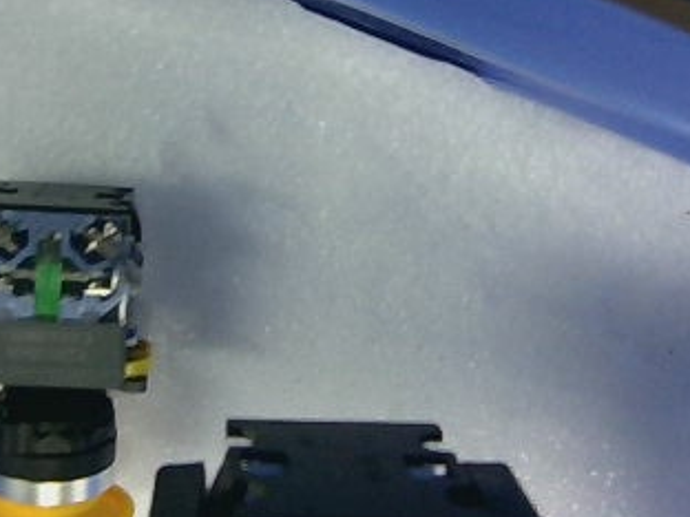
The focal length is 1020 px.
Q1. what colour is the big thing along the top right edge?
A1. it's blue.

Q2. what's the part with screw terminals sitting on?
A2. a pale, whitish surface

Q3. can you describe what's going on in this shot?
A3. it's a close view of a pale, slightly sparkly surface with an electrical switch-like part at the left, partly cut off by the frame. a blue edge runs across the top right corner, and a dark gripper-like shape pokes in from the bottom. most of the middle is empty apart from some soft shadows.

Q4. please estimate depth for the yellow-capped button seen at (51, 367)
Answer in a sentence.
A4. The yellow-capped button seen at (51, 367) appears at a camera distance of 21.9 centimeters.

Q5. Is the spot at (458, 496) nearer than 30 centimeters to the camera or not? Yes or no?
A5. yes

